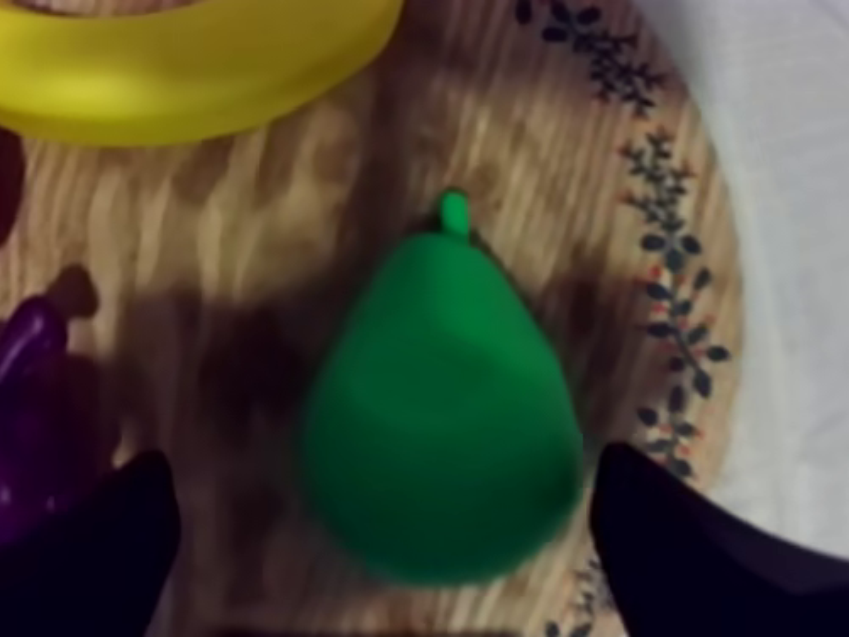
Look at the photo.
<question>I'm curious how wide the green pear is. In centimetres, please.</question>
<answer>6.1</answer>
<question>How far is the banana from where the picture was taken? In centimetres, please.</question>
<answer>12.8</answer>
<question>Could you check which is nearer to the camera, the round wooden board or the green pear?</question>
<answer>green pear</answer>
